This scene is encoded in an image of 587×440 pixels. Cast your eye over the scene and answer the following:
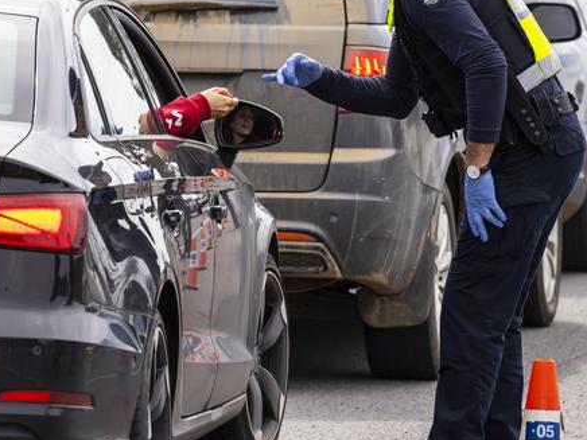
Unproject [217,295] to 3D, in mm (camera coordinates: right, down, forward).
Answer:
(-220, 218, 12442)

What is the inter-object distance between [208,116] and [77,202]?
10.1 ft

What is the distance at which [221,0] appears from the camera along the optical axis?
16.4 metres

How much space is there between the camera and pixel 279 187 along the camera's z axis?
16.3 meters

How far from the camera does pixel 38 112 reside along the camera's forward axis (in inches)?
412

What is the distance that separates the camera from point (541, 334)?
20.4 m

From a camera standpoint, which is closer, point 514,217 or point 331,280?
point 514,217

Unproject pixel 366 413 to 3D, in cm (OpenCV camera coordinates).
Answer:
(28, 73, 1625)

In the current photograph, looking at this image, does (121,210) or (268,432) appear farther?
(268,432)

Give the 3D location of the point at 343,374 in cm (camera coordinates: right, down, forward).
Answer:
(21, 65, 1805)

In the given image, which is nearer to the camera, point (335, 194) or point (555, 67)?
point (555, 67)

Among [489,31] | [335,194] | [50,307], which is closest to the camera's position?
[50,307]

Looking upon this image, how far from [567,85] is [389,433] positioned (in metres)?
7.44

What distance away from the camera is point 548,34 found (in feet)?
63.5

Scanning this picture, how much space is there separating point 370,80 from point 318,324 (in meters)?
7.42

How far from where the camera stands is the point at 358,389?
1732 centimetres

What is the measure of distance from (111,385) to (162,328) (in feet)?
3.16

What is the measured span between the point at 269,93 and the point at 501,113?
4205 mm

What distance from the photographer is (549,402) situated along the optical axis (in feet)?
40.7

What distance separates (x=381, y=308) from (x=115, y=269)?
6.78 metres

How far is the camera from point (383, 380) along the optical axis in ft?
58.4

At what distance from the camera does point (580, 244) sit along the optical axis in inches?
973

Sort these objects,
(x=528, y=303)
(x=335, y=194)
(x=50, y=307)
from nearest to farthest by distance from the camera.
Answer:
1. (x=50, y=307)
2. (x=335, y=194)
3. (x=528, y=303)
